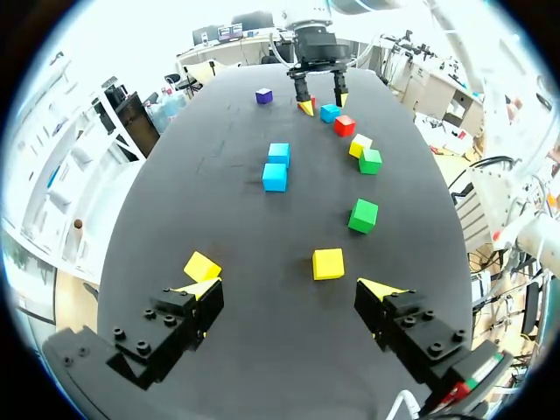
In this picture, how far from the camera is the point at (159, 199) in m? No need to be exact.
about 0.28 m
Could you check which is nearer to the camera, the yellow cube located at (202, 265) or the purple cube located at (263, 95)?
the yellow cube
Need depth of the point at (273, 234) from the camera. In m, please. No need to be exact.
about 0.24 m
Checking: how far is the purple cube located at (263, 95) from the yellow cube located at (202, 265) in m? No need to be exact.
about 0.40 m
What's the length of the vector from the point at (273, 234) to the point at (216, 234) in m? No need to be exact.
about 0.08 m
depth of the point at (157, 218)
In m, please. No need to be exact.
about 0.26 m
